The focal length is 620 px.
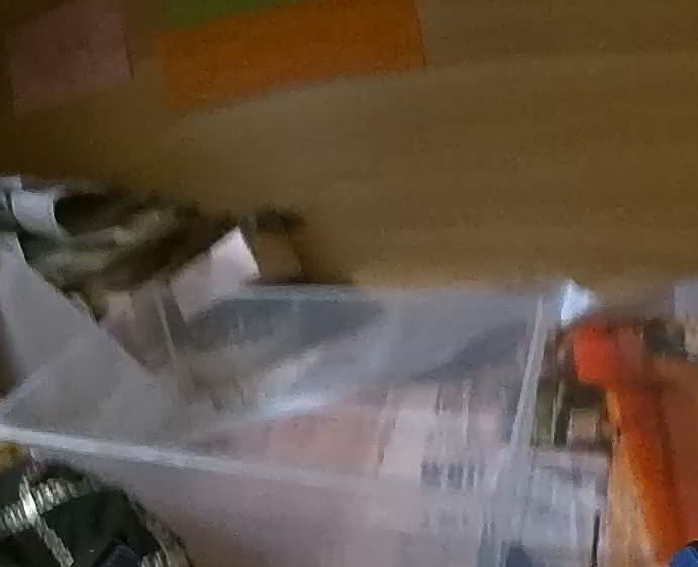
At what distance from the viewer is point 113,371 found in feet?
1.17

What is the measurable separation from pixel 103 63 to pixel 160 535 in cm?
40.5

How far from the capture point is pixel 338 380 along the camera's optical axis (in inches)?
15.72

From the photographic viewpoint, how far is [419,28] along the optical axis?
1.286ft

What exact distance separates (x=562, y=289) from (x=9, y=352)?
39.1 centimetres

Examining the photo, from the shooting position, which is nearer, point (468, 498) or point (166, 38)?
point (468, 498)

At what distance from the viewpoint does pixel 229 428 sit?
0.37 m

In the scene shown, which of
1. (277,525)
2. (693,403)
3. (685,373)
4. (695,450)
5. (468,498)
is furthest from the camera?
(685,373)

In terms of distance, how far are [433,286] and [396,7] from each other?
20.3 cm

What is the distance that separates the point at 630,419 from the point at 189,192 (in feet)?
1.21

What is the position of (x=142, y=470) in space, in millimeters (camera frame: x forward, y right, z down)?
(238, -86, 74)

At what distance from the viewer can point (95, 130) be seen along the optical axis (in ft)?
1.65

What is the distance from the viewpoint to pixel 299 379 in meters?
0.40

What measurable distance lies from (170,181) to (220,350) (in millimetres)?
166

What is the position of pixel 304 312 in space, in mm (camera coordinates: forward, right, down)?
(374, -27, 17)

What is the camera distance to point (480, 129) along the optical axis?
405 mm

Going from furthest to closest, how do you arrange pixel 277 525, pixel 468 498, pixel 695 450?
pixel 695 450 → pixel 277 525 → pixel 468 498

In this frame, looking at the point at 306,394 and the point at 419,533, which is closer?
the point at 419,533

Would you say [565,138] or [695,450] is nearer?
[695,450]

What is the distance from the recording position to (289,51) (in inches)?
16.79

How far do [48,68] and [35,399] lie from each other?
0.34 meters

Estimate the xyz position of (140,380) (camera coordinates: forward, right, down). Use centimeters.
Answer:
(37.9, -13.3, 5.8)

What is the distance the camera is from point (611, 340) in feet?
1.36
